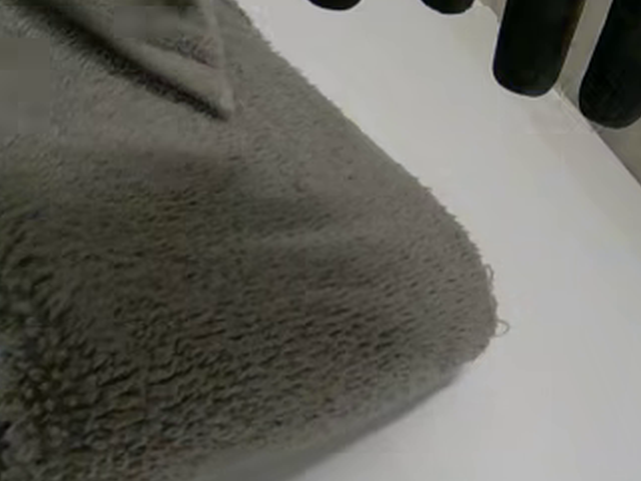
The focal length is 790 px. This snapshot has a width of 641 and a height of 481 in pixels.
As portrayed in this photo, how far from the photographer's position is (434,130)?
0.462 metres

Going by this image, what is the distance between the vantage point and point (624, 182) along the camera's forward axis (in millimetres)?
685

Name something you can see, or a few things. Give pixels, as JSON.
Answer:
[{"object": "towel", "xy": [188, 274]}]

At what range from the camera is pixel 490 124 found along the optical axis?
539mm

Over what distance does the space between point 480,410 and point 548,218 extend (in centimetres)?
23.1

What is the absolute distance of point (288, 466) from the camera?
21.1 centimetres

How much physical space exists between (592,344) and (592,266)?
95 millimetres

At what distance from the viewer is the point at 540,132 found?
0.608 metres

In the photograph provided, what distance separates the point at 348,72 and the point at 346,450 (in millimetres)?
255

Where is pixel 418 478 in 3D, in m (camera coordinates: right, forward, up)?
(0.030, 0.241, -0.074)

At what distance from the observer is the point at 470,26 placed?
0.682 metres

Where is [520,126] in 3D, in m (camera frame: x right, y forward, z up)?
(0.145, 0.583, 0.082)

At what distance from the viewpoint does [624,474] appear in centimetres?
32.8

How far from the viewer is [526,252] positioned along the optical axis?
42.5 cm
